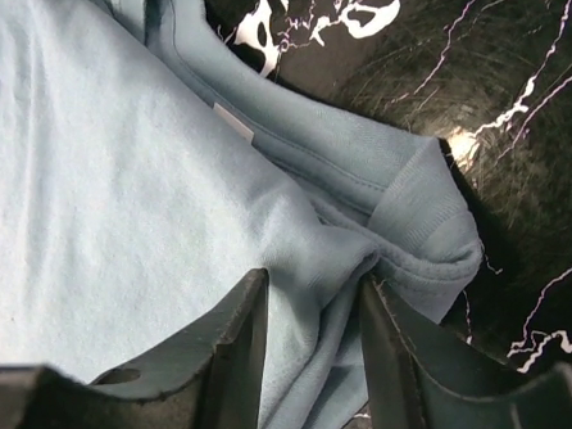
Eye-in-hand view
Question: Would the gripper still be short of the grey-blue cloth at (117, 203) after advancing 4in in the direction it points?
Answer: no

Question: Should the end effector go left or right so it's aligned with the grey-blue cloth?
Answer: left

